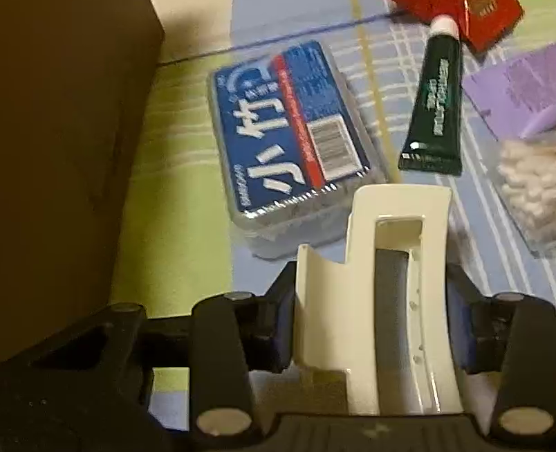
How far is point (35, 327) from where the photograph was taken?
0.505 ft

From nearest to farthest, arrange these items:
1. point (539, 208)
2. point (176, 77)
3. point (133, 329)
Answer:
point (133, 329), point (539, 208), point (176, 77)

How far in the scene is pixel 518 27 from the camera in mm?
223

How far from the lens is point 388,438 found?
6.2cm

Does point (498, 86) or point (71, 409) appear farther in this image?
point (498, 86)

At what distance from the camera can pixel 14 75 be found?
148mm

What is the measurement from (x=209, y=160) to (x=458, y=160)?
0.350 feet

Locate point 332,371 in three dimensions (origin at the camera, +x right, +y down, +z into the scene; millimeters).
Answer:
(13, 37, 128)

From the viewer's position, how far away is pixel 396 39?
0.235 meters

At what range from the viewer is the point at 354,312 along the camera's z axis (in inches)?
5.30

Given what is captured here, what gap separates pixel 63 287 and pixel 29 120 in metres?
0.058

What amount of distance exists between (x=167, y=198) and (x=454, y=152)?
12.2 cm

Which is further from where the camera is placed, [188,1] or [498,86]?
[188,1]

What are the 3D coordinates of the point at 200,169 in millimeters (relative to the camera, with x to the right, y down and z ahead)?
(-34, -24, 225)

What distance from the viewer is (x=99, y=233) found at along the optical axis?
0.203 meters

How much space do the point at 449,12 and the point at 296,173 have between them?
4.59 inches

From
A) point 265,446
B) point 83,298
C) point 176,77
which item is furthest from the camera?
point 176,77

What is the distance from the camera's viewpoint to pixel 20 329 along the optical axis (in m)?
0.146

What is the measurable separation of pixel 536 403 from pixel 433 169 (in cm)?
14.6

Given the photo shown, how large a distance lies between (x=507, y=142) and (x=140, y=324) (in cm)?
14.8

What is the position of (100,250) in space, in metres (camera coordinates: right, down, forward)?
(-0.072, 0.011, 0.202)

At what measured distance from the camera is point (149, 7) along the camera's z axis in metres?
0.253

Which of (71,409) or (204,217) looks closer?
(71,409)
